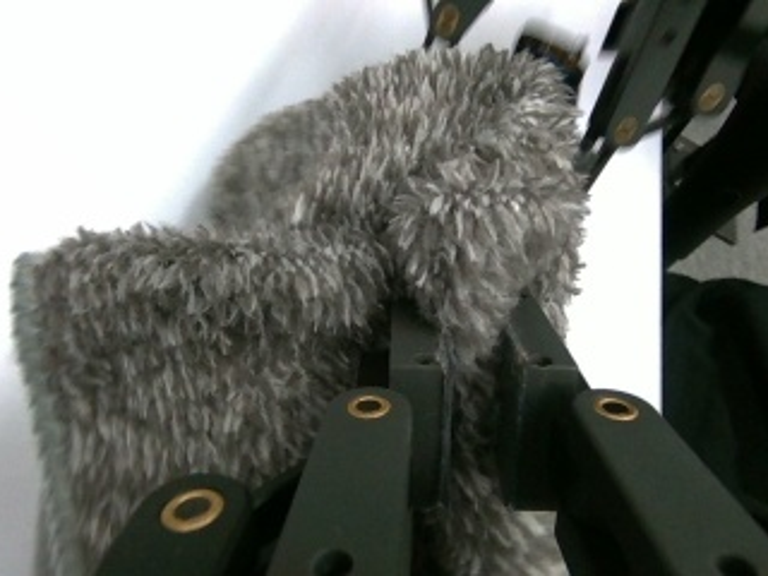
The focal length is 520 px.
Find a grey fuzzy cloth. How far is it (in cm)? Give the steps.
Location: (399, 188)
Edges: (15, 310), (560, 310)
Span in pixels = 560 - 15 = 545 px
True span ~ 10.1 cm
Depth = focal length * true span / span in pixels = 520 * 10.1 / 545 = 9.6 cm
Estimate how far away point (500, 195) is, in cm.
9.1
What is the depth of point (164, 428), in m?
0.09
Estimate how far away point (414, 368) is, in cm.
7.9
